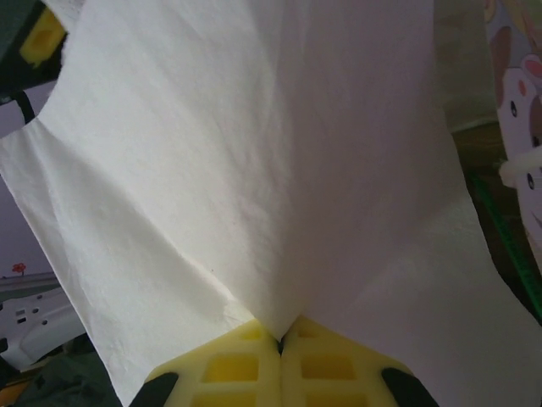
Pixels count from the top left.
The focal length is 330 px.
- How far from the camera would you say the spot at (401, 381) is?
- approx. 2.3 inches
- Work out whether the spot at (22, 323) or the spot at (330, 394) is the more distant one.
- the spot at (22, 323)
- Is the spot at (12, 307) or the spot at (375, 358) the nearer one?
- the spot at (375, 358)
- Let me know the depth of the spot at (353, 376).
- approx. 2.6 inches
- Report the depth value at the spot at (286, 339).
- approx. 3.0 inches
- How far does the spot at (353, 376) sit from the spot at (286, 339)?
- approx. 0.7 inches
